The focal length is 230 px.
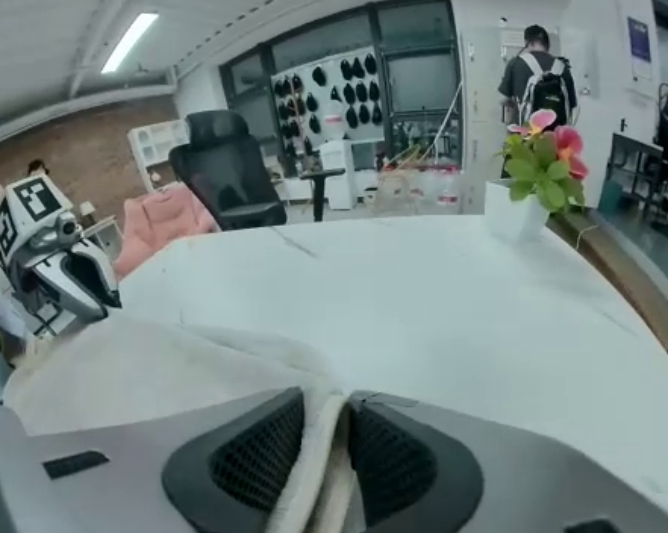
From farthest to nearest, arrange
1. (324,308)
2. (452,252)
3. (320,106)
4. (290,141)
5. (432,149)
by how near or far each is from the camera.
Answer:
(290,141) → (320,106) → (432,149) → (452,252) → (324,308)

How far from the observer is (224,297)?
0.239 meters

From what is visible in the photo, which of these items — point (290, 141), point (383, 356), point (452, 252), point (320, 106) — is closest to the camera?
point (383, 356)

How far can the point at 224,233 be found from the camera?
0.423m

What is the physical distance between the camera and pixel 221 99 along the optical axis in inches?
124.85

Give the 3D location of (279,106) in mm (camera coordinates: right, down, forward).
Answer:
(-818, -2469, 3104)

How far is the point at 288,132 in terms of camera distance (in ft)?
10.740

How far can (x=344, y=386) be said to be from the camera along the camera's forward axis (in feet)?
0.442

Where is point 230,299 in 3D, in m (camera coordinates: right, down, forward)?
(-0.112, 0.035, 0.234)

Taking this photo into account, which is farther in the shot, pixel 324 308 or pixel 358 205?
pixel 358 205

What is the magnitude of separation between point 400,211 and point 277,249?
2.455m

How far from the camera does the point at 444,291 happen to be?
7.80 inches

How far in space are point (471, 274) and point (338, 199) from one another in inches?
109.29

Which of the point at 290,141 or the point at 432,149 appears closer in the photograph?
the point at 432,149

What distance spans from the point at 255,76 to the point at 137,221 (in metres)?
3.181

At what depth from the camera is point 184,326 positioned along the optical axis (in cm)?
20.2

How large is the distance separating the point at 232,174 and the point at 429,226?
984mm

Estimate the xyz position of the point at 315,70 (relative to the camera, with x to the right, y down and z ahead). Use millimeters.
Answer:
(-232, -2722, 2651)

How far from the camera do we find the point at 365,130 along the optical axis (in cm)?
284.2

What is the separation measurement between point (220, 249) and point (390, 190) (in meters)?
2.463

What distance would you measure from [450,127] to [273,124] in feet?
8.395

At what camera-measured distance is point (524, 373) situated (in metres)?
0.117

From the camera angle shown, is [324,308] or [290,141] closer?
[324,308]
